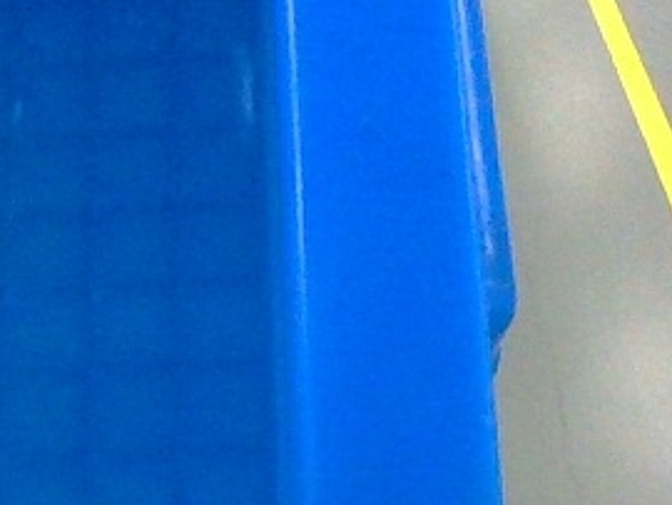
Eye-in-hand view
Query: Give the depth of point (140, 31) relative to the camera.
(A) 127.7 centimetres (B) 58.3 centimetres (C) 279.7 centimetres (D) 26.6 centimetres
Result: D
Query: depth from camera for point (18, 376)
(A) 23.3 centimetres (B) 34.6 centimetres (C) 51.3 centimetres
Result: A
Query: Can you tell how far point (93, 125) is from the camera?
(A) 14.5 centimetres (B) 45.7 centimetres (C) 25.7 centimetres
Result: C
